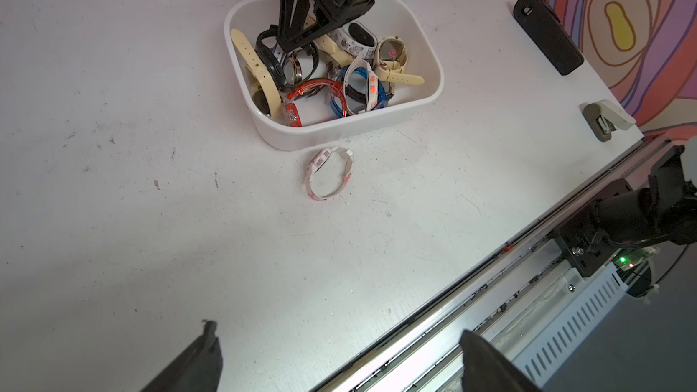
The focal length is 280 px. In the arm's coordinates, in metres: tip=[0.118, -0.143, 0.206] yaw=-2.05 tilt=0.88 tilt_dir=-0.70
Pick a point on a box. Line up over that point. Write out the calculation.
Box: at (347, 130)
Spot straight below the gripper: (284, 325)
Error right in the image ≈ 0.057 m
Error up in the image ≈ 0.196 m
Image right, in the arm's axes = (cos(yaw), sin(yaw)) = (cos(-2.05), sin(-2.05)) = (-0.461, -0.887)
Image up, in the arm's axes = (-sin(yaw), cos(yaw)) = (0.887, -0.461)
Move = error right × image right + error up × image up = 0.057 × (-0.461, -0.887) + 0.196 × (0.887, -0.461) = (0.148, -0.141) m
Target = tip + move = (0.118, -0.143) + (0.148, -0.141) = (0.266, -0.284) m
Length of the move = √(0.148² + (-0.141)²) = 0.204 m
Already lined up (within 0.02 m)? 0.204 ≥ 0.02, so no
